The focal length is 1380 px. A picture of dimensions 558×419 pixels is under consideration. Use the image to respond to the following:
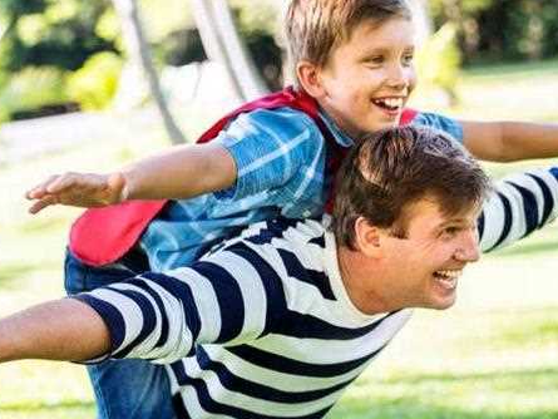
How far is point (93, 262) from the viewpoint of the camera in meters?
2.81

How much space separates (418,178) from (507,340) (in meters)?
4.56

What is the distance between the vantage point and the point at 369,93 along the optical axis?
2.71 metres

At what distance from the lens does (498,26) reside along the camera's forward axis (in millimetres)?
50716

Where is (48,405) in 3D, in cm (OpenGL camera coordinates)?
(-99, -84, -596)

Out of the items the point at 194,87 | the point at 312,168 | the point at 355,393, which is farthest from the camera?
the point at 194,87

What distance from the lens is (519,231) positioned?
2.95 m

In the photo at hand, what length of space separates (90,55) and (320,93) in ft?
133

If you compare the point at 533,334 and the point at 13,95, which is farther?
the point at 13,95

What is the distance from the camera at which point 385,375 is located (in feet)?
20.5

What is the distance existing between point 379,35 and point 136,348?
909 mm

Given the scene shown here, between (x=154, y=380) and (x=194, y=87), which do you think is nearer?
(x=154, y=380)

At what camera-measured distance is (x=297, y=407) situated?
2.60 m

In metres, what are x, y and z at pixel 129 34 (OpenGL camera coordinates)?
(-1.61, 1.88, -14.96)

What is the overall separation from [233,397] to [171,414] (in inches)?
8.9

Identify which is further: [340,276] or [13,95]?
[13,95]

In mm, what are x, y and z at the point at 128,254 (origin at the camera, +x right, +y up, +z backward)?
(-305, -90, -2819)

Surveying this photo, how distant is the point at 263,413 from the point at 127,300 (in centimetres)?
59

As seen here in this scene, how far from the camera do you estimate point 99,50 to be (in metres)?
44.0

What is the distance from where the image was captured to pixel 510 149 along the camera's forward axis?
316 cm

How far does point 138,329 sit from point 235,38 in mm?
19944

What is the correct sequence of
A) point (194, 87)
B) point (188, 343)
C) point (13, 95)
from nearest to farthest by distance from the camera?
point (188, 343)
point (13, 95)
point (194, 87)

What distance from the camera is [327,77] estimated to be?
274cm
